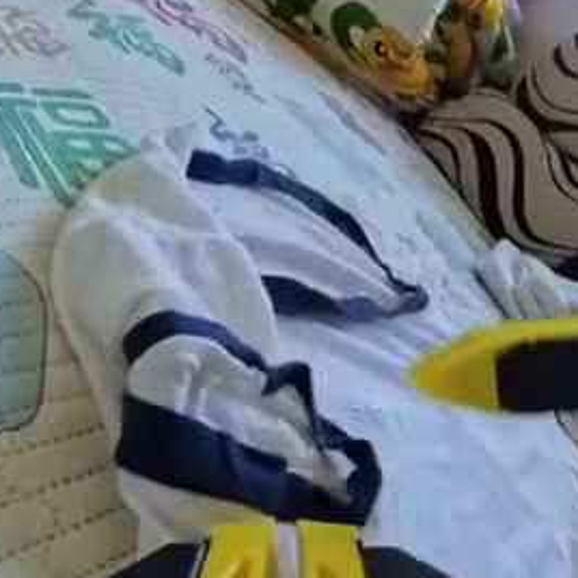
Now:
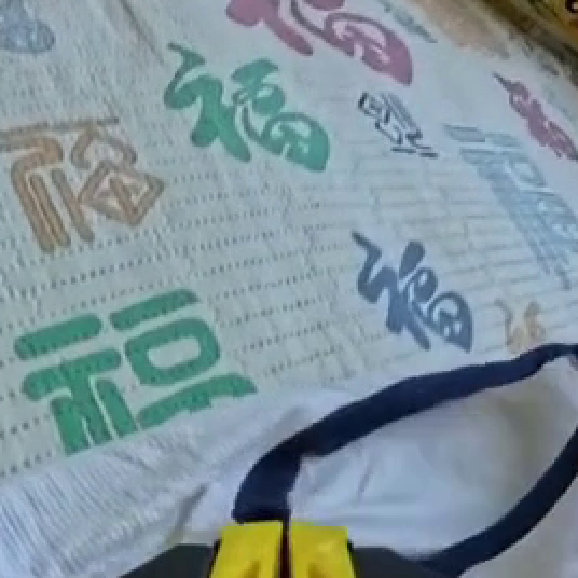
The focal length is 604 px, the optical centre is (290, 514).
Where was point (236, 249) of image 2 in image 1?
[122, 90]
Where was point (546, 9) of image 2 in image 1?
[358, 56]
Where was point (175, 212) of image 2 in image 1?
[78, 62]
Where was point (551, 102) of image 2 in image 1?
[360, 117]
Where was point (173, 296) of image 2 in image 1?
[78, 95]
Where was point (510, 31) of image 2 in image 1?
[326, 72]
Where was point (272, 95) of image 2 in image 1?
[144, 36]
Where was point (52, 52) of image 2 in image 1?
out of view
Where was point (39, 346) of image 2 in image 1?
out of view
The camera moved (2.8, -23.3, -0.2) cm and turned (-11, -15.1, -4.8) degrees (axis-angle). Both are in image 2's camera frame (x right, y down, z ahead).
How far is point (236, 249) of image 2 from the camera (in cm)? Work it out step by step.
Same point in image 1: (122, 90)
Lens distortion: too large to triangulate
Depth by eye ≈ 31.9 cm
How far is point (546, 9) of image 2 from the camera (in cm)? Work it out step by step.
Same point in image 1: (358, 56)
Lens distortion: too large to triangulate
Depth by eye ≈ 73.6 cm
